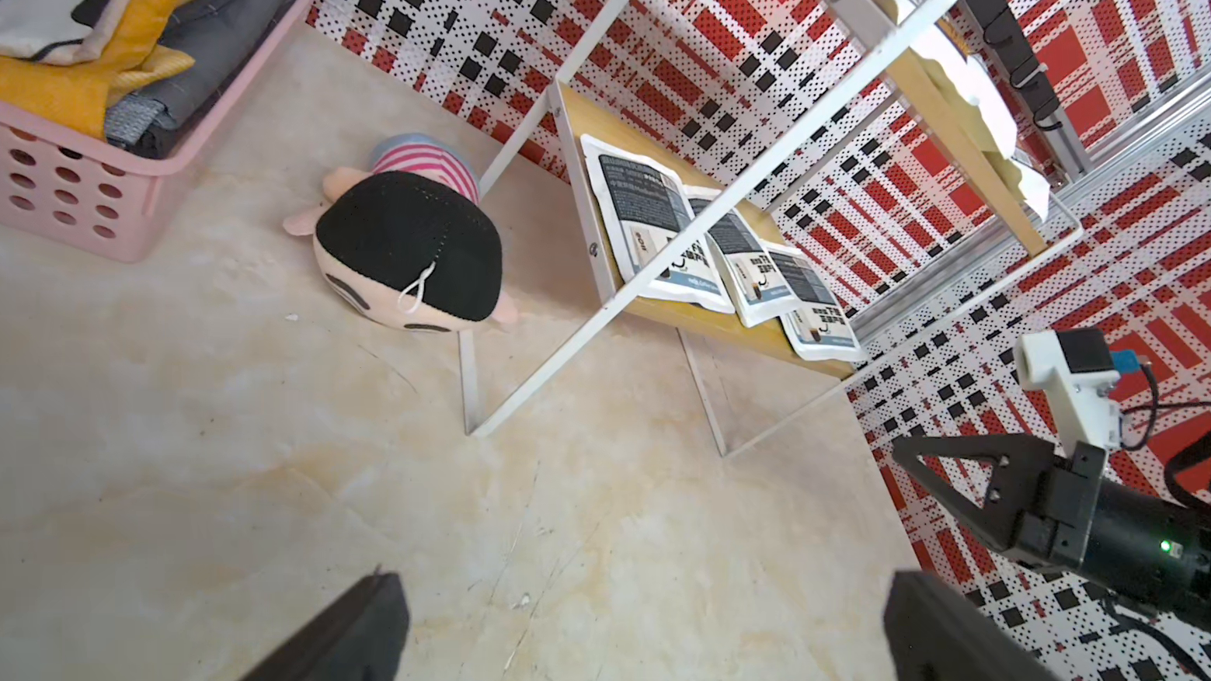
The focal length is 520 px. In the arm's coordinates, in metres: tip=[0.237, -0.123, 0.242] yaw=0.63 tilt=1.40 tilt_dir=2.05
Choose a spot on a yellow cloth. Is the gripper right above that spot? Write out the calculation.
Yellow cloth: pixel (64, 93)
Where the gripper would land: below the picture
Gap right in the picture ≈ -0.209 m
Gap up in the picture ≈ 0.195 m
Picture right, in the arm's axes = (cos(yaw), sin(yaw)) = (cos(0.63), sin(0.63)) = (0.808, 0.589)
Picture up, in the arm's axes = (-sin(yaw), cos(yaw)) = (-0.589, 0.808)
Move = gap right × picture right + gap up × picture up = -0.209 × (0.808, 0.589) + 0.195 × (-0.589, 0.808) = (-0.284, 0.034) m
Target = tip + move = (0.237, -0.123) + (-0.284, 0.034) = (-0.047, -0.089) m
Length of the move = √((-0.284)² + 0.034²) = 0.286 m
Lined up (within 0.02 m)? 0.286 ≥ 0.02, so no
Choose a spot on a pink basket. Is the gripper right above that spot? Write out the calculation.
Pink basket: pixel (33, 184)
Where the gripper would land: below the picture
Gap right in the picture ≈ -0.205 m
Gap up in the picture ≈ 0.178 m
Picture right, in the arm's axes = (cos(yaw), sin(yaw)) = (cos(0.63), sin(0.63)) = (0.808, 0.589)
Picture up, in the arm's axes = (-sin(yaw), cos(yaw)) = (-0.589, 0.808)
Move = gap right × picture right + gap up × picture up = -0.205 × (0.808, 0.589) + 0.178 × (-0.589, 0.808) = (-0.270, 0.023) m
Target = tip + move = (0.237, -0.123) + (-0.270, 0.023) = (-0.033, -0.100) m
Length of the move = √((-0.270)² + 0.023²) = 0.271 m
Lined up (within 0.02 m)? 0.271 ≥ 0.02, so no
